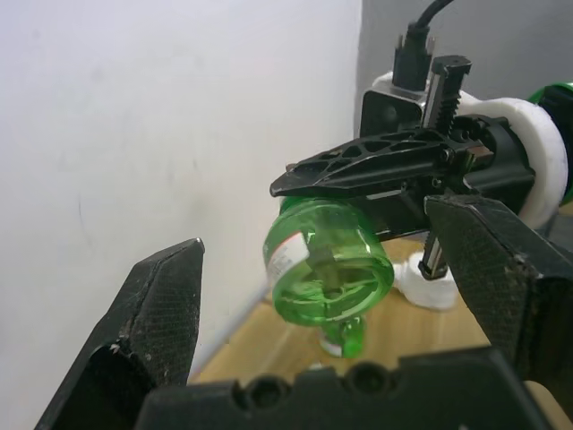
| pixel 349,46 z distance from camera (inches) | 21.8 |
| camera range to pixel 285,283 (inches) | 4.7 |
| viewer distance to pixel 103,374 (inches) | 2.4 |
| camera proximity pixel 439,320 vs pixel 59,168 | pixel 59,168 |
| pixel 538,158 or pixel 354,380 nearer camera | pixel 354,380 |
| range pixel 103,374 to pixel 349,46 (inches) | 23.1 |
